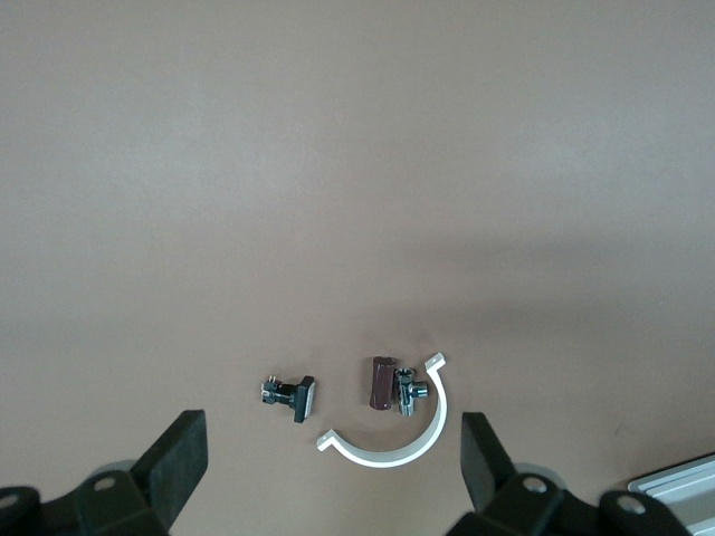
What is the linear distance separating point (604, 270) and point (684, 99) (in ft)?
0.72

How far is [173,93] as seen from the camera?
494mm

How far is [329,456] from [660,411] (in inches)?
17.69

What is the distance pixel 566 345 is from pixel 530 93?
1.039 ft

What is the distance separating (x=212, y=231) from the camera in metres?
0.52

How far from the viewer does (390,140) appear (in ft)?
1.67

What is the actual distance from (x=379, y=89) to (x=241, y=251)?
0.823ft

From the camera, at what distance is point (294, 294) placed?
0.54 meters

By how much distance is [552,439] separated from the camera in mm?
579

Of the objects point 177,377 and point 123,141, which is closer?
point 123,141

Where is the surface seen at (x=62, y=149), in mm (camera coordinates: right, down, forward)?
(-349, -145, 501)

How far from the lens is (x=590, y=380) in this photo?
0.57 m

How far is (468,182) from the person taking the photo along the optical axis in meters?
0.52

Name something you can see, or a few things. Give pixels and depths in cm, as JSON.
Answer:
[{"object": "black clip", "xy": [293, 395], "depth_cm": 53.9}]

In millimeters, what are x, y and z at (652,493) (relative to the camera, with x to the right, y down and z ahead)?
(387, 292, 569)

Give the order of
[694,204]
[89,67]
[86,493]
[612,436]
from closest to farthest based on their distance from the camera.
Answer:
[86,493]
[89,67]
[694,204]
[612,436]

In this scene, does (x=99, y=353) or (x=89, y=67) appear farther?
(x=99, y=353)

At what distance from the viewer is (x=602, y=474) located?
59.0cm
